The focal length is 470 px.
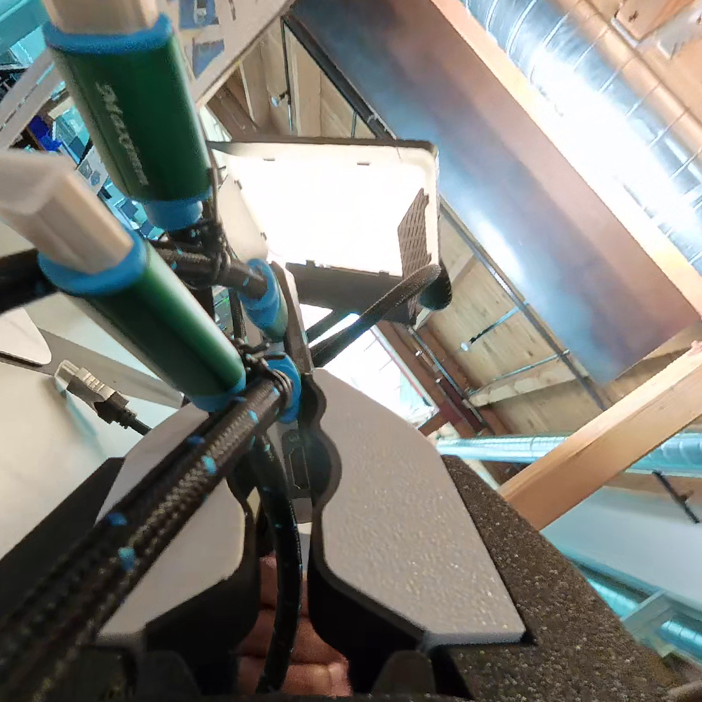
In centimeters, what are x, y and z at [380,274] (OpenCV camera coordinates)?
(3.6, -10.4, 74.3)

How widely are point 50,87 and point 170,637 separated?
0.35m

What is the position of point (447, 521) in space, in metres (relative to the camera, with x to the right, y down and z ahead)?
(0.016, 0.030, 0.080)

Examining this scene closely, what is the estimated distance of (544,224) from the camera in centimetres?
239.3

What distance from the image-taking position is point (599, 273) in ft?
7.68

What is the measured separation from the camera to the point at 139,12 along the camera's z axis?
6.3 centimetres

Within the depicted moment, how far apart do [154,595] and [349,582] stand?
28 millimetres

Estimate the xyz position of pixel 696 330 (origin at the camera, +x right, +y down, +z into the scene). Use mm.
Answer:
(1481, -50, 2344)

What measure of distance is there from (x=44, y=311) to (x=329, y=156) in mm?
358

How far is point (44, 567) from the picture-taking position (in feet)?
0.20

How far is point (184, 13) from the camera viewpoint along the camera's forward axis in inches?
12.79

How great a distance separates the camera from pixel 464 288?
17.365ft

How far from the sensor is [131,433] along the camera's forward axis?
13.63 inches

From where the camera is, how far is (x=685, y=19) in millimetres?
2239

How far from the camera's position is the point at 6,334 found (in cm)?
25.2
